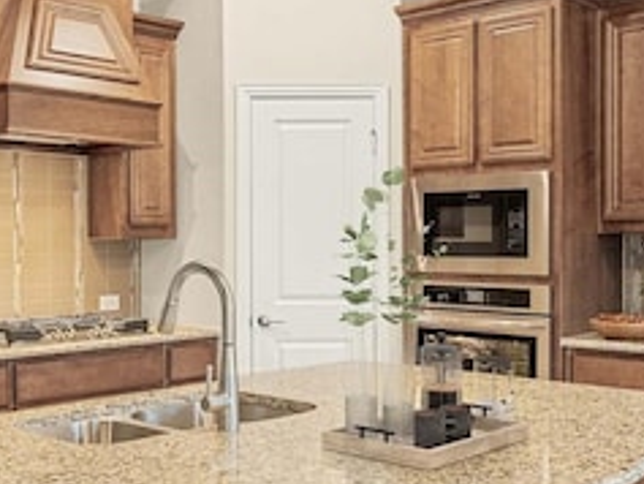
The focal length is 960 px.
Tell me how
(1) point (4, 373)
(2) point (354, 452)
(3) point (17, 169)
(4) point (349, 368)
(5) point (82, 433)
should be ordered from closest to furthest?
(2) point (354, 452) → (5) point (82, 433) → (4) point (349, 368) → (1) point (4, 373) → (3) point (17, 169)

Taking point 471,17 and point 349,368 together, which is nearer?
point 349,368

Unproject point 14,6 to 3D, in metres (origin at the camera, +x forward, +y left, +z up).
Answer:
(3.94, 1.28, 0.98)

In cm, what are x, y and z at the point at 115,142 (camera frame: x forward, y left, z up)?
(429, 94, 45)

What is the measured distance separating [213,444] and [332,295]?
2733 mm

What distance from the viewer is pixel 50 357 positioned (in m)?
3.84

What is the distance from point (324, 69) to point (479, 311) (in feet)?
4.60

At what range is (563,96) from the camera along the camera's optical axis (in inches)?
169

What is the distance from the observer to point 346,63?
4.79m

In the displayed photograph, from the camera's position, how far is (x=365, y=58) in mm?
4807

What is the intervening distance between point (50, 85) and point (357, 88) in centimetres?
157

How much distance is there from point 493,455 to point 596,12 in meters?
3.10

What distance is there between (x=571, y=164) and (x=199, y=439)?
280cm

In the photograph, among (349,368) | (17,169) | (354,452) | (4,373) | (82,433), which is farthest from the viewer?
(17,169)

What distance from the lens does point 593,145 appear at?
4.52 metres

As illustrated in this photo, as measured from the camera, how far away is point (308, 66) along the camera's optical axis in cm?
476

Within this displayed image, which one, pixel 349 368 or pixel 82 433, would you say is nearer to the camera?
pixel 82 433

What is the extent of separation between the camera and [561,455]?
6.33 ft

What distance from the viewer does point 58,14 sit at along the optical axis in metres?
4.03

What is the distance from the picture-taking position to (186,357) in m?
4.41

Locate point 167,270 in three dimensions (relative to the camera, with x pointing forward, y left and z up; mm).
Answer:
(4870, 796, -146)

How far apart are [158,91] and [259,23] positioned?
60cm

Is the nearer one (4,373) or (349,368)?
(349,368)
